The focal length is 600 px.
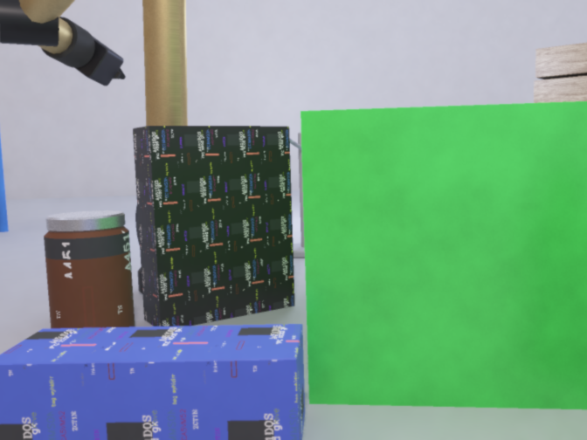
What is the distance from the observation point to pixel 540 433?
0.390 metres

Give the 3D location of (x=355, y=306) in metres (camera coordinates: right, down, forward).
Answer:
(0.046, 0.064, 0.439)

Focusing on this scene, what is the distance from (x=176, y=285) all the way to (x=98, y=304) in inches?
3.49

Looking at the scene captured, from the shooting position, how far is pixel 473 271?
1.388ft

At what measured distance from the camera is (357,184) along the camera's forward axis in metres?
0.429

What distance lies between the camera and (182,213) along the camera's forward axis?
66.0 centimetres

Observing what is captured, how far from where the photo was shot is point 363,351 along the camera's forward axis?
442mm

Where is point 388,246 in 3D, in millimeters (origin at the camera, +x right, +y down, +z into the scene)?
(69, 19, 430)

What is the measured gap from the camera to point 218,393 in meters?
0.364

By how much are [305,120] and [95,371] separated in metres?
0.217

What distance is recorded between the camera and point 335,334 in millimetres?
444

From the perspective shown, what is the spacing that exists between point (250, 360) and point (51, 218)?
1.109 feet

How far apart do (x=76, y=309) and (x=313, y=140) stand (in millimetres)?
322

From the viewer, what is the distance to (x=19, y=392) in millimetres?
372

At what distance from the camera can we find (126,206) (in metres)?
2.375

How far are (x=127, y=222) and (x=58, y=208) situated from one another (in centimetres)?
73.7

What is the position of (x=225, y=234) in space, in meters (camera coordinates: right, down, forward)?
(-0.078, 0.016, 0.689)
